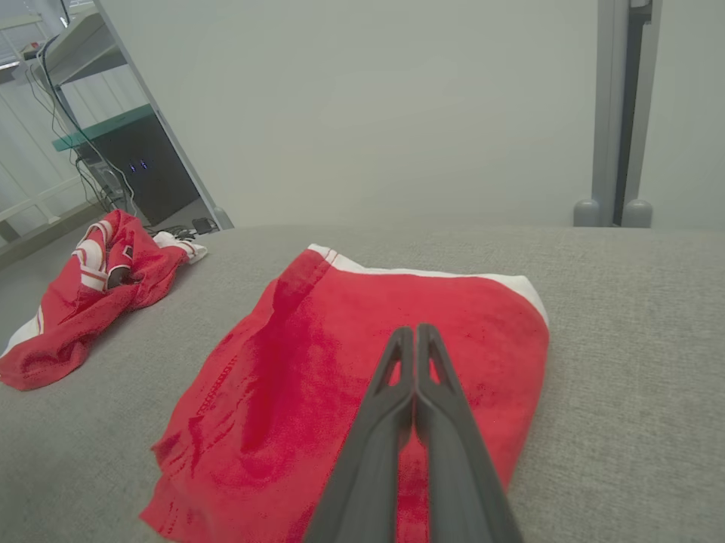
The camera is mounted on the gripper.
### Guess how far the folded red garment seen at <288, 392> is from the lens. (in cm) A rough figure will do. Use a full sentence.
The distance from the camera to the folded red garment seen at <288, 392> is 17 cm.

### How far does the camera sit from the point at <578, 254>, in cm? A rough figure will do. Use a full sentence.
The depth of the point at <578, 254> is 27 cm.

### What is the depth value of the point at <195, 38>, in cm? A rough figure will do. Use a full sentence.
The point at <195, 38> has a depth from the camera of 82 cm.

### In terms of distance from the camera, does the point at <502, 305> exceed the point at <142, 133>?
no

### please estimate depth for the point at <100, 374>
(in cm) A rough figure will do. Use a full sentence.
In this image, the depth of the point at <100, 374> is roughly 33 cm.

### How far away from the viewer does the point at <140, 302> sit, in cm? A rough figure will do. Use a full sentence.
The point at <140, 302> is at a depth of 41 cm.

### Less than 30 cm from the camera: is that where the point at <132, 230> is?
no

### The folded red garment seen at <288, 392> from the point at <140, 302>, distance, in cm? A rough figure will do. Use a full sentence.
Measured in 3D, the distance from the folded red garment seen at <288, 392> to the point at <140, 302> is 31 cm.

